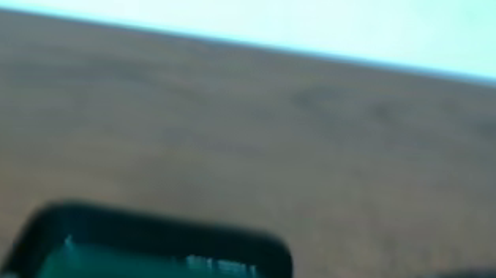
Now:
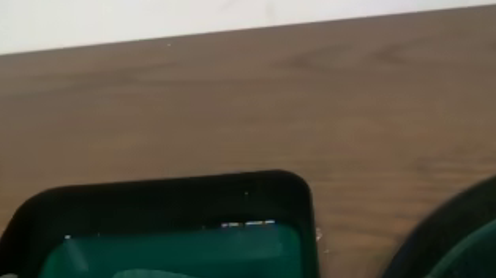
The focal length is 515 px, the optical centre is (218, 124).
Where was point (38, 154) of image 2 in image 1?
[45, 140]
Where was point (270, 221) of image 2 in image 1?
[251, 267]
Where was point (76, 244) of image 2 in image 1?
[75, 247]
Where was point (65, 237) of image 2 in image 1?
[65, 238]
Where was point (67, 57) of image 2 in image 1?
[80, 31]
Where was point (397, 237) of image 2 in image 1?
out of view
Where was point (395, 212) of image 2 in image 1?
out of view
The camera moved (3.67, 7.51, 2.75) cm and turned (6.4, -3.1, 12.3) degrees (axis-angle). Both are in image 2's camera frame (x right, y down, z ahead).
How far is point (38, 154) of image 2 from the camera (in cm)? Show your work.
In image 1: (45, 140)
Lens distortion: small
Corrected for the turn = (45, 140) rotated by (-6.4, 3.1, -12.3) degrees = (87, 230)
Disparity in y = 230 - 154 = 76 px
Pixels from centre = 230 - 124 = 106 px
Depth = (focal length * move down - pixels from centre * move ahead) / disparity = (515 * 7.51 - 106 * 2.75) / 76 = (3867.65 - 291.5) / 76 = 3576.15 / 76 = 47.1 cm
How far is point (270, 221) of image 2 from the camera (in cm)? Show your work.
In image 1: (251, 267)
Lens distortion: small
Corrected for the turn = (251, 267) rotated by (-6.4, 3.1, -12.3) degrees = (318, 318)
Disparity in y = 318 - 221 = 97 px
Pixels from centre = 318 - 124 = 194 px
Depth = (focal length * move down - pixels from centre * move ahead) / disparity = (515 * 7.51 - 194 * 2.75) / 97 = (3867.65 - 533.5) / 97 = 3334.15 / 97 = 34.4 cm
